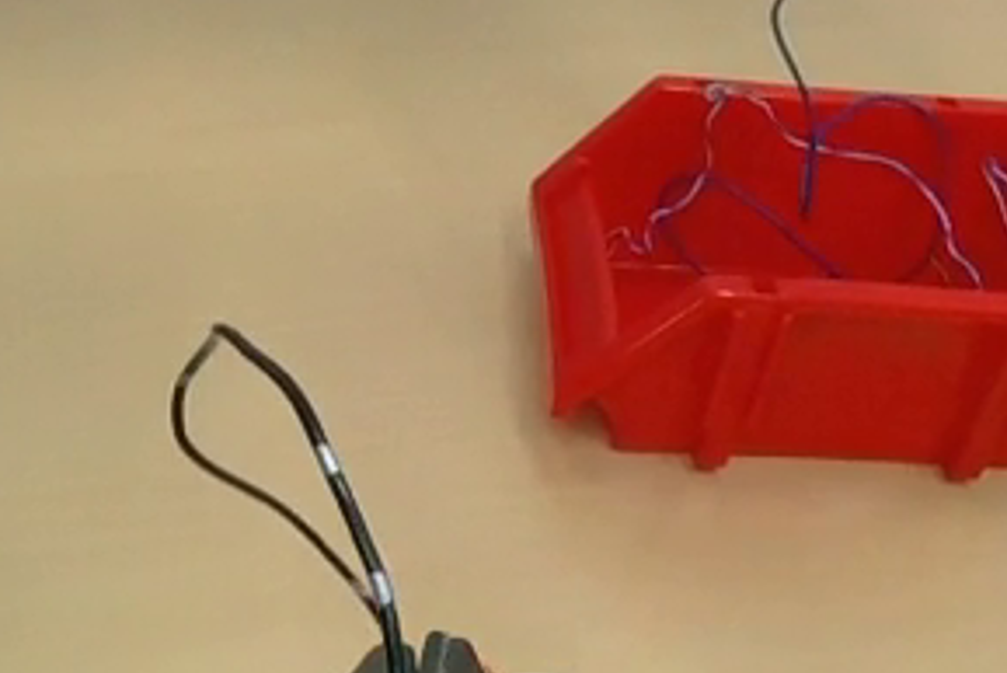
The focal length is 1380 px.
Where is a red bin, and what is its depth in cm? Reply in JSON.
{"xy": [907, 319], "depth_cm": 40.3}
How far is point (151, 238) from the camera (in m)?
0.517
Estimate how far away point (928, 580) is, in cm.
43.9
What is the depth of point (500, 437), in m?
0.465
